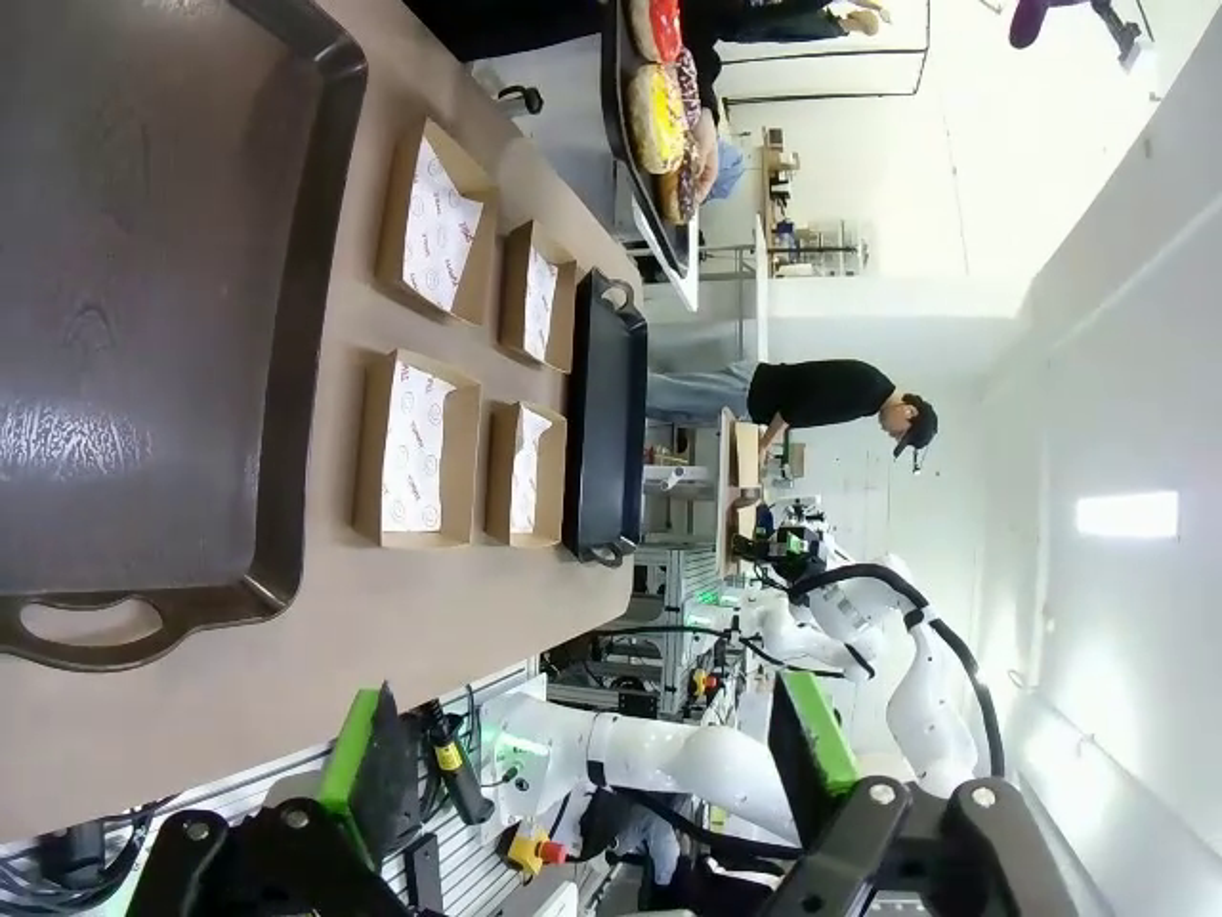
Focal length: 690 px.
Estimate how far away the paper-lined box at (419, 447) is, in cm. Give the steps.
True size ≈ 15.1 cm
Opposite edges: (410, 547), (427, 360)
Apparent size = sqrt((427 - 410)^2 + (547 - 360)^2) = 188 px
Depth = focal length * true size / apparent size = 690 * 15.1 / 188 = 55.4 cm
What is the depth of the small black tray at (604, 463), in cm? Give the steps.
True size ≈ 41.6 cm
Opposite edges: (600, 562), (613, 281)
Apparent size = sqrt((613 - 600)^2 + (562 - 281)^2) = 281 px
Depth = focal length * true size / apparent size = 690 * 41.6 / 281 = 102.1 cm
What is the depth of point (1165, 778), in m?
1.64
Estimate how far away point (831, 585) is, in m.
1.02
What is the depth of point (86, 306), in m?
0.26
